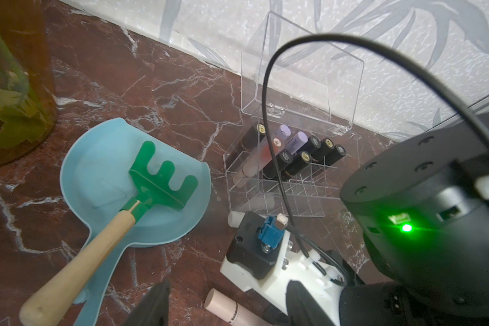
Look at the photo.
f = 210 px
From the lens, the white tube @ (220, 305) is about 0.21m away.
For the arm to point straight at the white tube @ (220, 305), its up/down shift in the gripper's own frame is 0.12m down.
Depth aside, aligning with the wooden handle @ (46, 306) needs a move of 0.11m to the left and 0.03m down.
Taken left-right from the claw, the blue scoop @ (96, 184) is located 0.14m to the left.
Along the camera's viewing axis, the wooden handle @ (46, 306) is 0.12m out.
